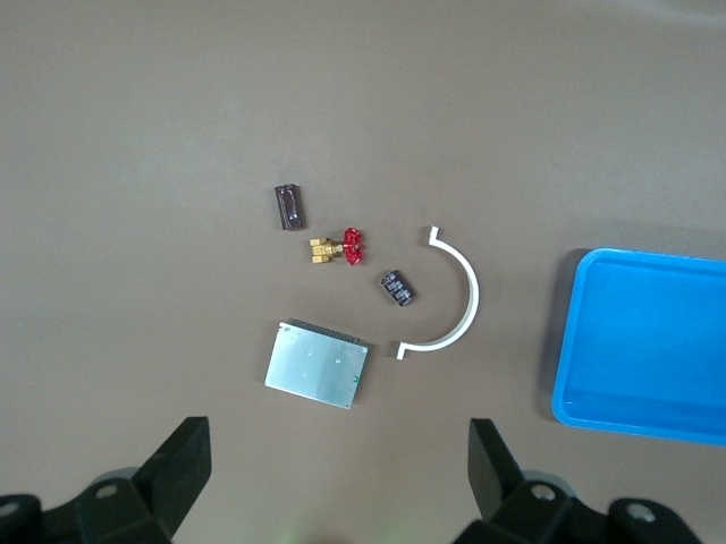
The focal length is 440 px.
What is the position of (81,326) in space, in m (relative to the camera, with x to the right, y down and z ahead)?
(-0.442, 0.078, 0.675)

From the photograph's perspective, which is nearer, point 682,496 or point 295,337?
point 295,337

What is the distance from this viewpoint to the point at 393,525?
2.294 ft

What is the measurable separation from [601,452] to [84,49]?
967 millimetres

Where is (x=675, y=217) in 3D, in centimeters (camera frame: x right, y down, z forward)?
(43.9, -8.5, 61.9)

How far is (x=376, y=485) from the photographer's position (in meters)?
0.69

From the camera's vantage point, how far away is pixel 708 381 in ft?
2.11

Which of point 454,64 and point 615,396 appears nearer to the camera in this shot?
point 454,64

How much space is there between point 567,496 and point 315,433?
625mm

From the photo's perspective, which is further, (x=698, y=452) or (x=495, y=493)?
(x=698, y=452)

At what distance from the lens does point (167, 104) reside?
625 mm

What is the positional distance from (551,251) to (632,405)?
26.4cm

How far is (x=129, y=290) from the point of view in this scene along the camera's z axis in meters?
0.66

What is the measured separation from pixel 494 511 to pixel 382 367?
553 millimetres

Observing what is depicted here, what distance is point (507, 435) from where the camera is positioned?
2.204ft

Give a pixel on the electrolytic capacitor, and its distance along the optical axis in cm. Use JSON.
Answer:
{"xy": [396, 287], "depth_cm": 62.9}

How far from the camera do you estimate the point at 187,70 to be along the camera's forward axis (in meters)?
0.62

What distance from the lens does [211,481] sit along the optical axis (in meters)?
0.70
